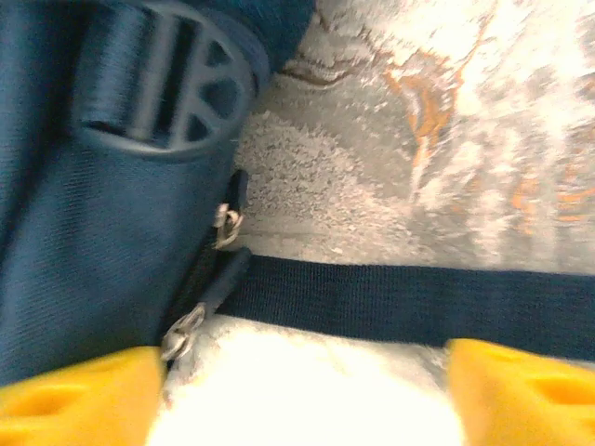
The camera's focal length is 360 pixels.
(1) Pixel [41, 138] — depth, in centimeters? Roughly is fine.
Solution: Around 7 centimeters.
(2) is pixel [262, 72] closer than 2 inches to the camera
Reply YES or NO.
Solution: NO.
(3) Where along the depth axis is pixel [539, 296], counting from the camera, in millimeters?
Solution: Around 105 millimeters.
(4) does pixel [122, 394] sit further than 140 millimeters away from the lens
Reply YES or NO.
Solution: NO.
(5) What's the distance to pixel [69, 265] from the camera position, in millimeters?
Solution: Around 74 millimeters.
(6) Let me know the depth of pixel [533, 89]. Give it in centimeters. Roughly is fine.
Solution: Around 11 centimeters.
